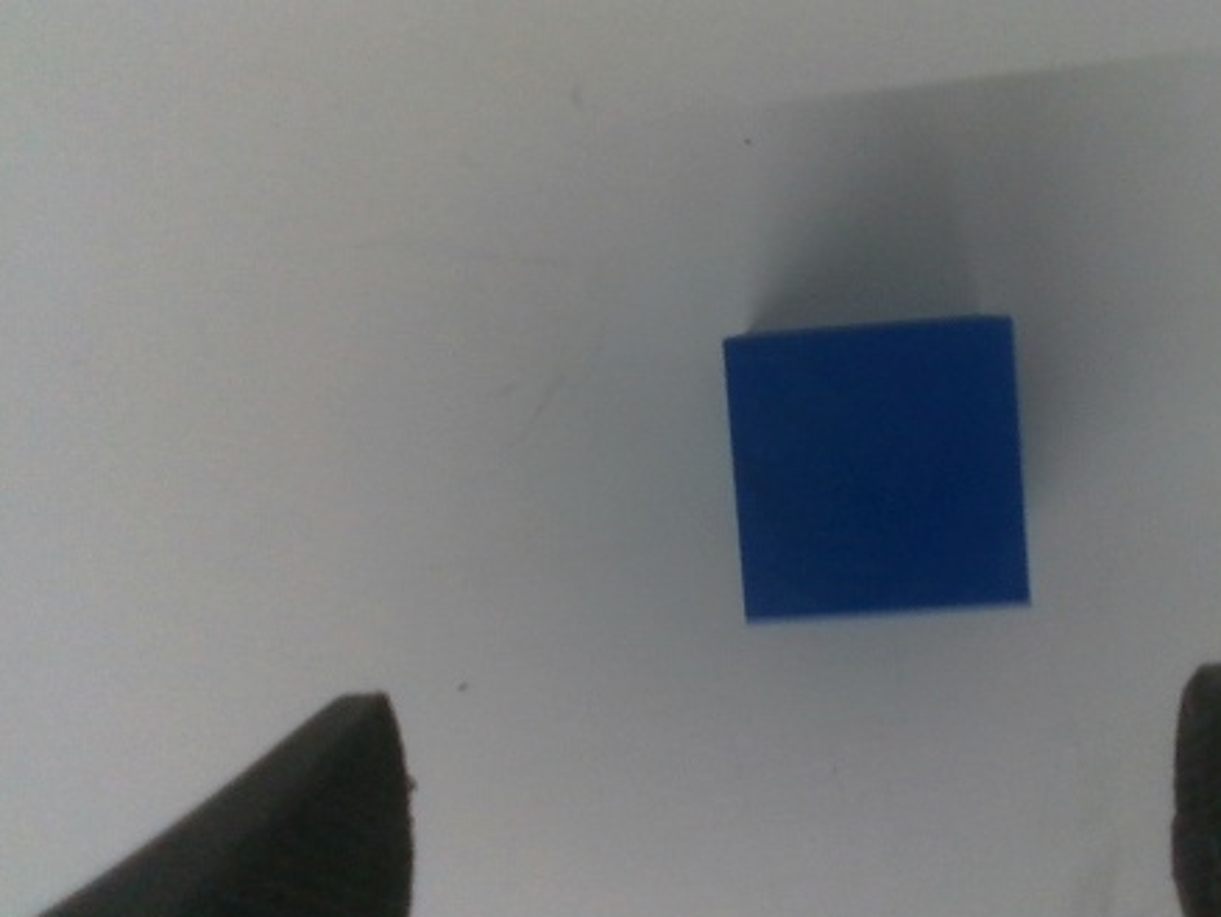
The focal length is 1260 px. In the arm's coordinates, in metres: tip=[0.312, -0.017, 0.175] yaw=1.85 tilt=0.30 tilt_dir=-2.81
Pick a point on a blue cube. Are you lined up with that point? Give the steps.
Blue cube: at (879, 472)
Where the gripper would land: (797, 623)
Offset right in the image ~ 0.014 m
Offset up in the image ~ 0.023 m
Image right, in the arm's axes = (cos(yaw), sin(yaw)) = (cos(1.85), sin(1.85)) = (-0.276, 0.961)
Image up, in the arm's axes = (-sin(yaw), cos(yaw)) = (-0.961, -0.276)
Move = offset right * image right + offset up * image up = 0.014 * (-0.276, 0.961) + 0.023 * (-0.961, -0.276) = (-0.026, 0.007) m
Goal = tip + move = (0.312, -0.017) + (-0.026, 0.007) = (0.286, -0.010) m
Distance to move = sqrt((-0.026)**2 + 0.007**2) = 0.027 m
Lined up (within 0.02 m)? 0.027 >= 0.02, so no
